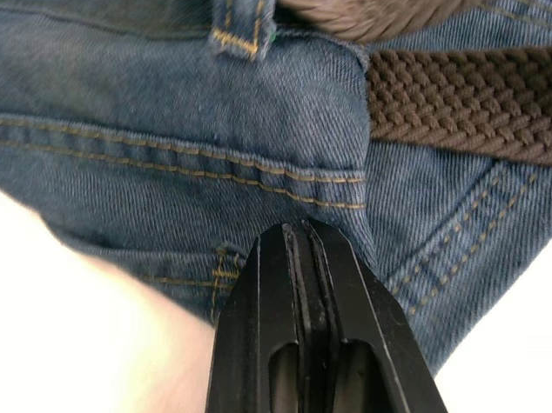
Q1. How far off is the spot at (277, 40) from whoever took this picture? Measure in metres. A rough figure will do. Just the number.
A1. 0.09

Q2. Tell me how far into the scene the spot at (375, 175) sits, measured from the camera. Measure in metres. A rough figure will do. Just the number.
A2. 0.10

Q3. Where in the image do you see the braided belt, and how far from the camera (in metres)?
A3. (467, 106), 0.10 metres

